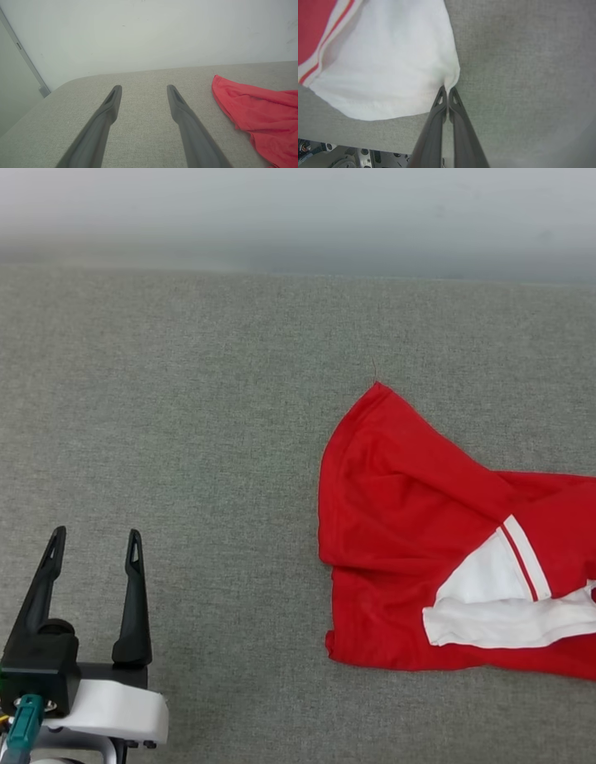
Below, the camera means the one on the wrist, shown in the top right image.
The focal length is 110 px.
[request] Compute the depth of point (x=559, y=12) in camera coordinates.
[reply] about 3.7 inches
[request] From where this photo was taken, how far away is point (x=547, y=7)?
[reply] about 3.5 inches
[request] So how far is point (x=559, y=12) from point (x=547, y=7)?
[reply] about 0.6 inches
